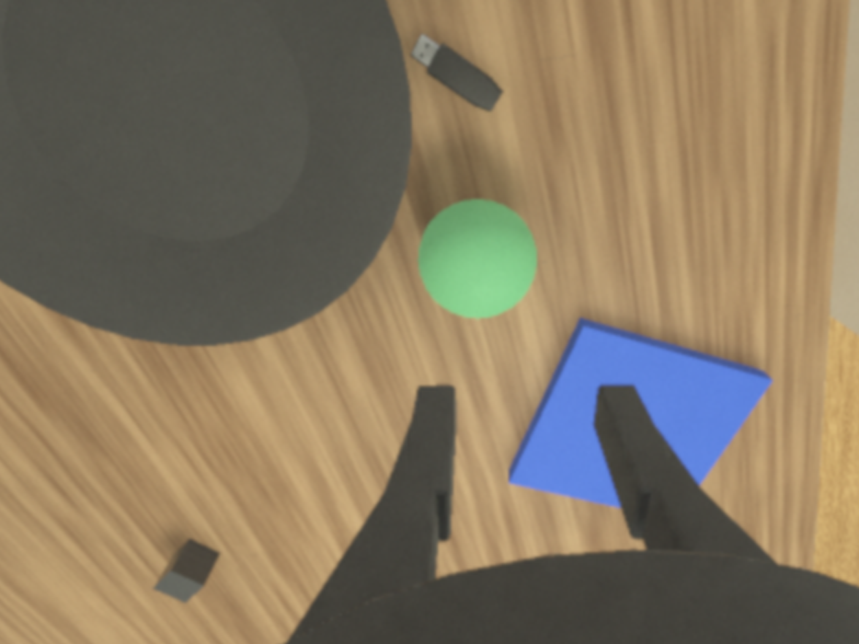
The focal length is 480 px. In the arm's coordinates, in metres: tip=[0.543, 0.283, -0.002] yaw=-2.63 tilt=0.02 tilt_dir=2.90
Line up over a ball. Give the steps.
Ball: at (476, 259)
Where the gripper would land: (504, 278)
Offset right in the picture ≈ -0.009 m
Offset up in the picture ≈ 0.007 m
Picture right, in the arm's axes = (cos(yaw), sin(yaw)) = (cos(-2.63), sin(-2.63)) = (-0.872, -0.490)
Picture up, in the arm's axes = (-sin(yaw), cos(yaw)) = (0.490, -0.872)
Move = offset right * picture right + offset up * picture up = -0.009 * (-0.872, -0.490) + 0.007 * (0.490, -0.872) = (0.011, -0.002) m
Target = tip + move = (0.543, 0.283) + (0.011, -0.002) = (0.554, 0.281) m
Distance to move = sqrt(0.011^2 + (-0.002)^2) = 0.011 m
Lined up to begin with (within 0.02 m)? 0.011 < 0.02, so yes
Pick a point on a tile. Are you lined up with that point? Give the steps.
Tile: at (671, 391)
Where the gripper would land: (504, 278)
Offset right in the picture ≈ 0.081 m
Offset up in the picture ≈ -0.071 m
Picture right, in the arm's axes = (cos(yaw), sin(yaw)) = (cos(-2.63), sin(-2.63)) = (-0.872, -0.490)
Picture up, in the arm's axes = (-sin(yaw), cos(yaw)) = (0.490, -0.872)
Move = offset right * picture right + offset up * picture up = 0.081 * (-0.872, -0.490) + (-0.071) * (0.490, -0.872) = (-0.105, 0.022) m
Target = tip + move = (0.543, 0.283) + (-0.105, 0.022) = (0.438, 0.305) m
Distance to move = sqrt((-0.105)^2 + 0.022^2) = 0.107 m
Lined up (within 0.02 m)? 0.107 >= 0.02, so no
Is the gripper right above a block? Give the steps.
Block: at (187, 570)
Where the gripper would land: (504, 278)
Offset right in the picture ≈ -0.157 m
Offset up in the picture ≈ -0.176 m
Picture right, in the arm's axes = (cos(yaw), sin(yaw)) = (cos(-2.63), sin(-2.63)) = (-0.872, -0.490)
Picture up, in the arm's axes = (-sin(yaw), cos(yaw)) = (0.490, -0.872)
Move = offset right * picture right + offset up * picture up = -0.157 * (-0.872, -0.490) + (-0.176) * (0.490, -0.872) = (0.051, 0.230) m
Target = tip + move = (0.543, 0.283) + (0.051, 0.230) = (0.594, 0.513) m
Distance to move = sqrt(0.051^2 + 0.230^2) = 0.236 m
Lined up (within 0.02 m)? 0.236 >= 0.02, so no
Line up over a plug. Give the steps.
Plug: at (456, 73)
Where the gripper would land: (504, 278)
Offset right in the picture ≈ -0.015 m
Offset up in the picture ≈ 0.060 m
Picture right, in the arm's axes = (cos(yaw), sin(yaw)) = (cos(-2.63), sin(-2.63)) = (-0.872, -0.490)
Picture up, in the arm's axes = (-sin(yaw), cos(yaw)) = (0.490, -0.872)
Move = offset right * picture right + offset up * picture up = -0.015 * (-0.872, -0.490) + 0.060 * (0.490, -0.872) = (0.042, -0.045) m
Target = tip + move = (0.543, 0.283) + (0.042, -0.045) = (0.585, 0.238) m
Distance to move = sqrt(0.042^2 + (-0.045)^2) = 0.062 m
Lined up to begin with (within 0.02 m)? 0.062 >= 0.02, so no
